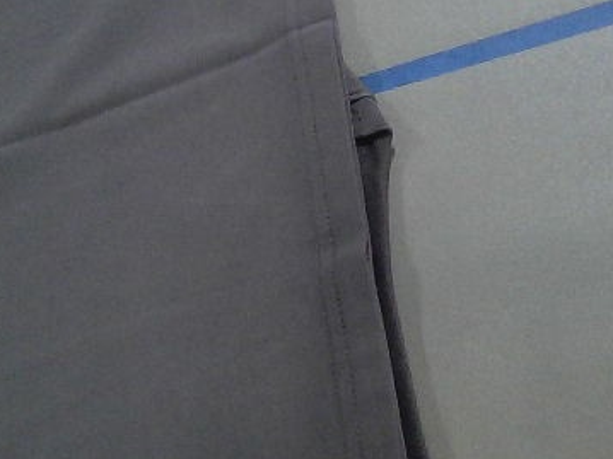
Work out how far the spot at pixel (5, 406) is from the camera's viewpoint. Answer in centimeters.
33.2 centimeters, roughly.
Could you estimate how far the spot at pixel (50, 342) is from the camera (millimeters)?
Estimated at 335 millimeters.
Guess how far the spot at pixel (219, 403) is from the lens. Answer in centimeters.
29.2 centimeters or so.
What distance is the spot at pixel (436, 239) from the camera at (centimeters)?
Maybe 28.3 centimeters.
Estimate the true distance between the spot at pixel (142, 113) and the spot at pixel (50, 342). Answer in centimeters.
They're about 10.8 centimeters apart.
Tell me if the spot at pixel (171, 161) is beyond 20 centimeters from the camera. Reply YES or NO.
YES
